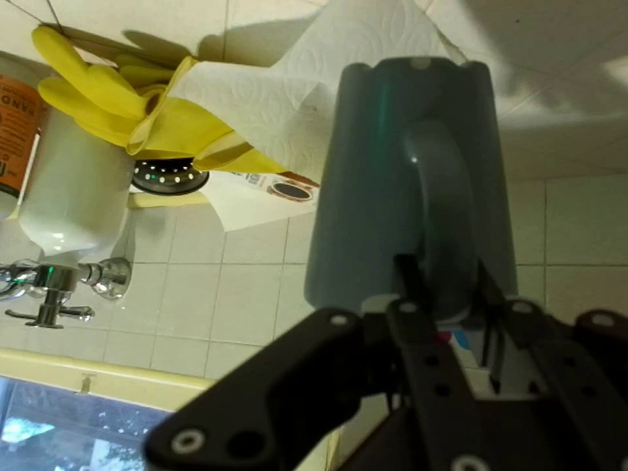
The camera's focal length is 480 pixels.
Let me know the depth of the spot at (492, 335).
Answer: 5.0 in.
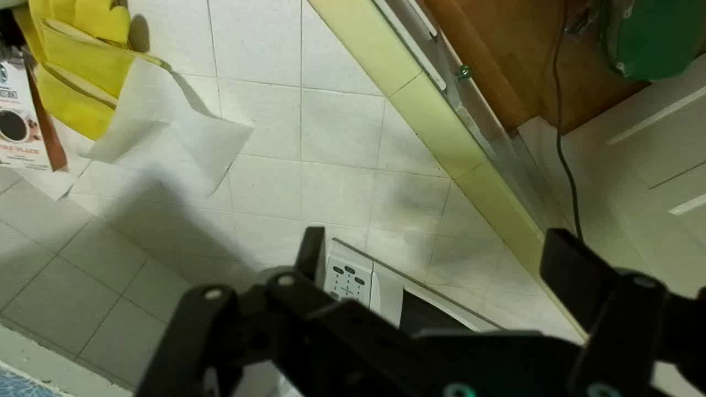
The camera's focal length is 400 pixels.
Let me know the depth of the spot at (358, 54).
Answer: 19.1 in.
